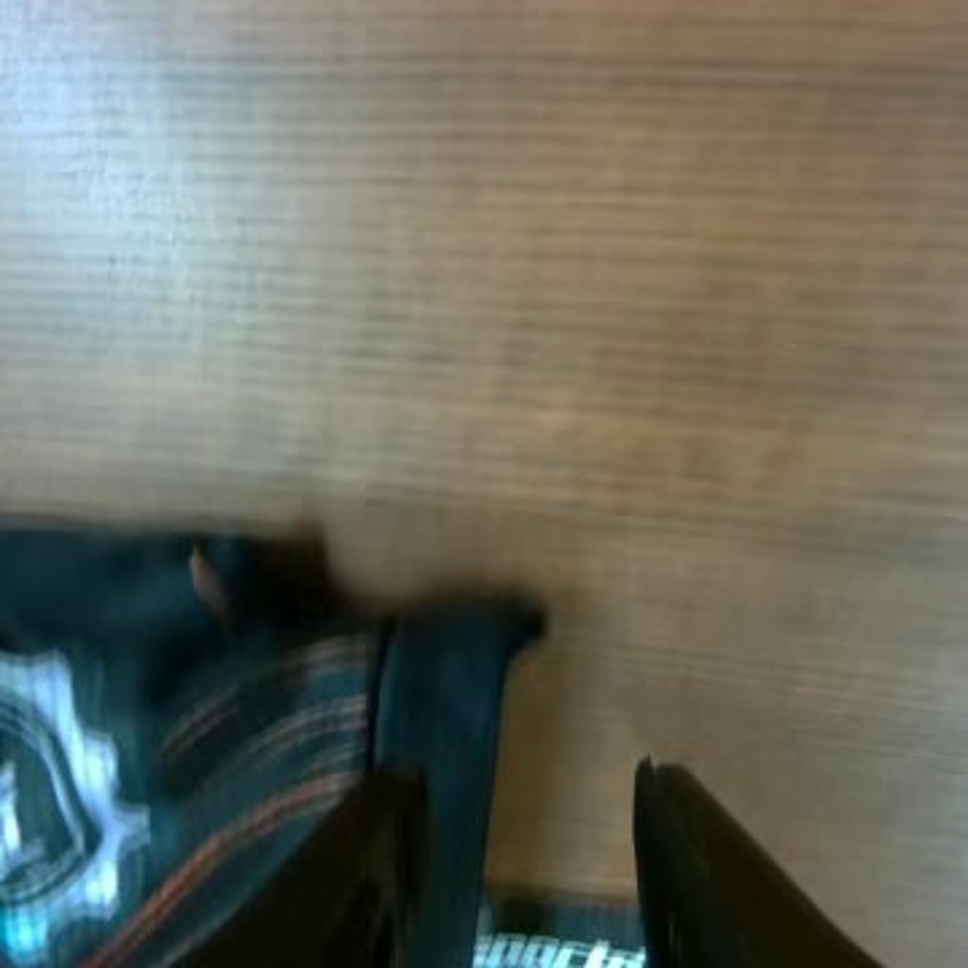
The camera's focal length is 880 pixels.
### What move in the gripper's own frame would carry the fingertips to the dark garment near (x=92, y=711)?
0.075 m to the left; 0.026 m down; 0.046 m forward

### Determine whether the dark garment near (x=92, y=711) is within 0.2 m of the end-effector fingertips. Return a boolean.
true

